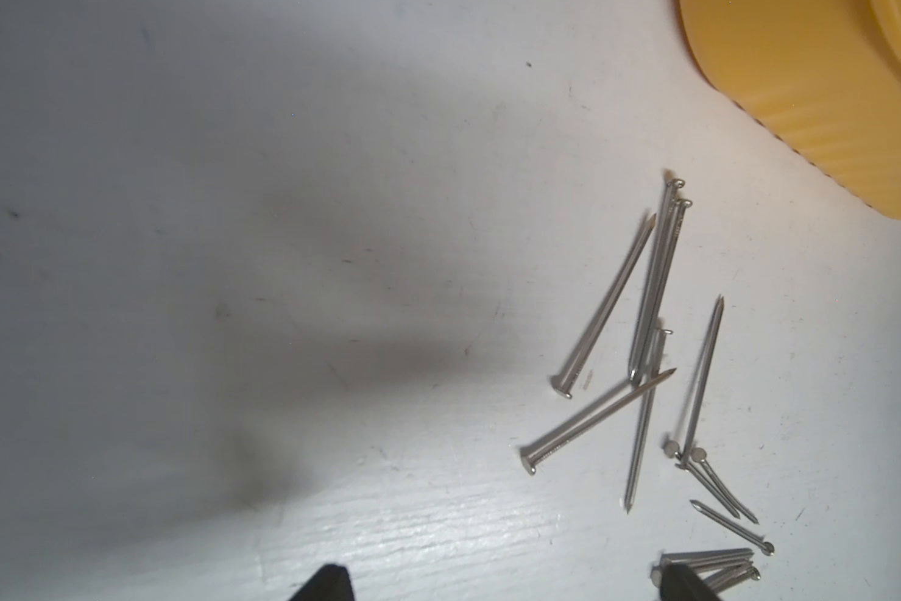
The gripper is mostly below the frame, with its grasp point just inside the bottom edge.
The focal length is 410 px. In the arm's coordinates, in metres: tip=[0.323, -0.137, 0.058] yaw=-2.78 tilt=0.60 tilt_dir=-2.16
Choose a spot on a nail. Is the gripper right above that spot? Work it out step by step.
Nail: at (567, 432)
Where the gripper would land: (444, 498)
Error right in the picture ≈ 0.049 m
Error up in the picture ≈ 0.014 m
Picture right, in the arm's axes = (cos(yaw), sin(yaw)) = (cos(-2.78), sin(-2.78)) = (-0.935, -0.354)
Picture up, in the arm's axes = (-sin(yaw), cos(yaw)) = (0.354, -0.935)
Move = error right · picture right + error up · picture up = 0.049 · (-0.935, -0.354) + 0.014 · (0.354, -0.935) = (-0.041, -0.030) m
Goal = tip + move = (0.323, -0.137) + (-0.041, -0.030) = (0.282, -0.167) m
Distance to move = √((-0.041)² + (-0.030)²) = 0.051 m
Lined up (within 0.02 m)? 0.051 ≥ 0.02, so no
